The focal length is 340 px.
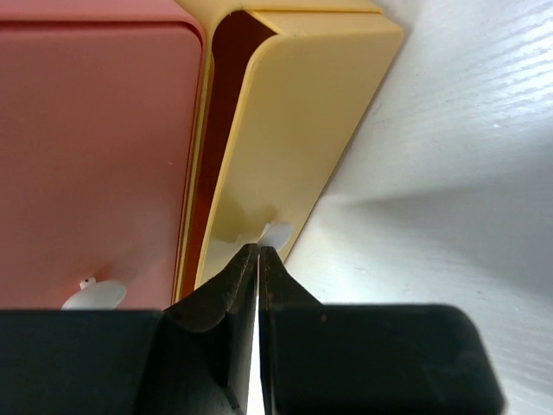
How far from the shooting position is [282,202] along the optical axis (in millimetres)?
145

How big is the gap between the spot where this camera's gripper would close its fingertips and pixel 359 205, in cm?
5.1

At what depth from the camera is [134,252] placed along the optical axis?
0.115 m

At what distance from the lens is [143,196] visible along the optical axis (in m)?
0.098

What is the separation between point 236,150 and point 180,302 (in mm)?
44

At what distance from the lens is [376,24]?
0.335ft

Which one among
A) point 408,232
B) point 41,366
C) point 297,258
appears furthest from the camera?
point 297,258

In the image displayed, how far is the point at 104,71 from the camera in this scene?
0.215 ft

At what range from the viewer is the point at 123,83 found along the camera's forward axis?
0.070 meters

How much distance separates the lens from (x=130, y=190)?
3.67 inches

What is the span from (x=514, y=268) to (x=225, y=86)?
0.364 feet

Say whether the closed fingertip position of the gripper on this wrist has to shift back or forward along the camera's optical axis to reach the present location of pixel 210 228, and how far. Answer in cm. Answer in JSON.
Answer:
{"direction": "back", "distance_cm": 2.7}

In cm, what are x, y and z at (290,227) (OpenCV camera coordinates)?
(0.9, 0.7, 16.7)

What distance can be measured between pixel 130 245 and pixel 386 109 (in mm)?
106

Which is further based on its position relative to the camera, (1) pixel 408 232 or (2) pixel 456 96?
(1) pixel 408 232

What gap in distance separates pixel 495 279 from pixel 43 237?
0.471 ft

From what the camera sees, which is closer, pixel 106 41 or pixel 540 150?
pixel 106 41

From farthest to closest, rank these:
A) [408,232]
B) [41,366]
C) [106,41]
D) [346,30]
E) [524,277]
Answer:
[408,232]
[524,277]
[346,30]
[106,41]
[41,366]

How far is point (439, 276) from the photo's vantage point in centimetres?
13.7

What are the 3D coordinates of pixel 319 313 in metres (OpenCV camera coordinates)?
(0.005, 0.010, 0.034)

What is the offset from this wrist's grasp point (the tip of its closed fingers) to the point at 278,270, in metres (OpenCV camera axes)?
(0.007, 0.001, -0.041)

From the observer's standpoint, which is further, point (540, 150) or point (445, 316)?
point (540, 150)

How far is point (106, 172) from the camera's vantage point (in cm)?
8.3

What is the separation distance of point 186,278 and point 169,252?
29 millimetres

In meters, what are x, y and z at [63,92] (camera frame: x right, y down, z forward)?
(-0.040, -0.023, 0.063)

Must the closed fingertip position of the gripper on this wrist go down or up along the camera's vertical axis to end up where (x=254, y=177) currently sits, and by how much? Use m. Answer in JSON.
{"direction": "up", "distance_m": 0.029}

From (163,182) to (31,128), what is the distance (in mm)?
39
